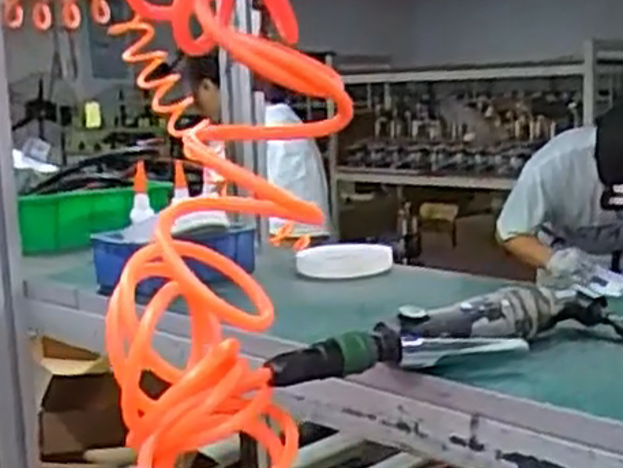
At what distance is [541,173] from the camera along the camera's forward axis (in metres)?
2.341

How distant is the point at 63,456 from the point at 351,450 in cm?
46.6

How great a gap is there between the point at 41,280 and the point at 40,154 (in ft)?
0.808

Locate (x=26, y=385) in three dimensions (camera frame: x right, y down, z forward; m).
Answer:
(-0.302, 0.162, 1.026)

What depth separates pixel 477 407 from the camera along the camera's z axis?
0.588m

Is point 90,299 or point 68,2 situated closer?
point 90,299

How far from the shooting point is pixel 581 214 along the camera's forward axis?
7.852 feet

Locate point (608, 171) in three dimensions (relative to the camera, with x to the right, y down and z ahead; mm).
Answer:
(686, -145, 2127)

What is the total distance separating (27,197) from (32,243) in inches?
3.29

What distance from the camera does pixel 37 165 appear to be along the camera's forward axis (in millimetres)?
1144

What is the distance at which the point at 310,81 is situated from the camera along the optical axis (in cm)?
49.3

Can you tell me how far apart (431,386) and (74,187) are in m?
0.634

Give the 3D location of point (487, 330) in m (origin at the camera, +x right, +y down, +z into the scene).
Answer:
(0.123, 0.068, 0.649)

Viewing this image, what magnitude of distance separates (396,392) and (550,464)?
124 millimetres

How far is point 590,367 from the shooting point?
63.9 cm

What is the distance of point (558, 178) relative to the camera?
7.566 ft

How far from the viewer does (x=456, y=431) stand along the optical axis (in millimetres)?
601

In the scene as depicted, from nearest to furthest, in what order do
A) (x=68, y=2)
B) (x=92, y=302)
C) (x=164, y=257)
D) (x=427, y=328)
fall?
1. (x=164, y=257)
2. (x=427, y=328)
3. (x=92, y=302)
4. (x=68, y=2)

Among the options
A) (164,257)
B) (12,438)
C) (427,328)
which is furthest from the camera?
(12,438)

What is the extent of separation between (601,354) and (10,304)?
24.36 inches

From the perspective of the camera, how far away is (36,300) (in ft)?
3.144

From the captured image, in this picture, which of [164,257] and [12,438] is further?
[12,438]

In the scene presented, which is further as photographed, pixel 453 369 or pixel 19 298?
pixel 19 298
